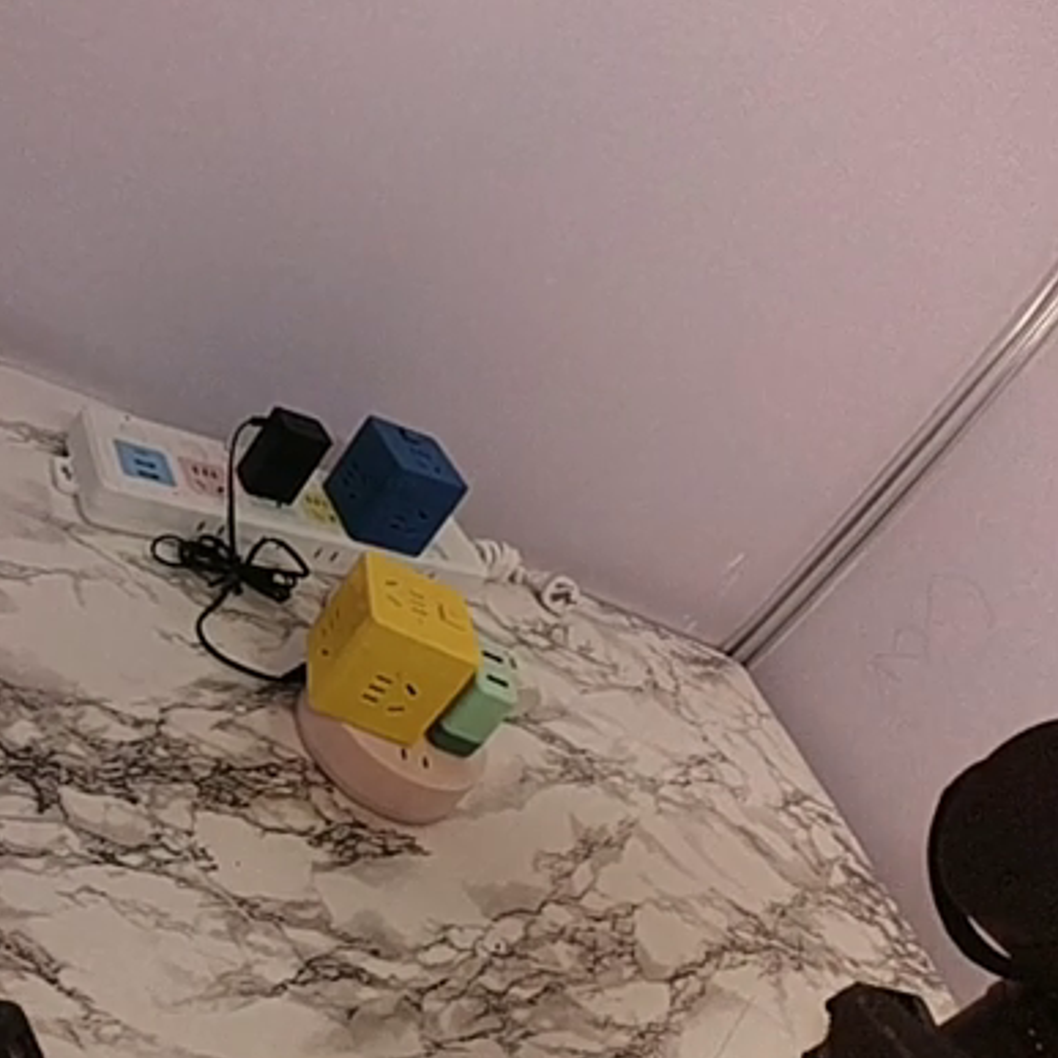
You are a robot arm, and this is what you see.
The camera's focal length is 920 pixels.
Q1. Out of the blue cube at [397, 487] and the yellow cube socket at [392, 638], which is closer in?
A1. The yellow cube socket

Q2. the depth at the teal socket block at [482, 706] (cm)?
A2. 44.4 cm

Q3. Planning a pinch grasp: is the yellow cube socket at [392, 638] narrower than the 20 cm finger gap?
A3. Yes

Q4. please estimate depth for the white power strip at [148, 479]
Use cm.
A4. 48.4 cm

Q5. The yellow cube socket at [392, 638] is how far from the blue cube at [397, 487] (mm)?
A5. 175 mm

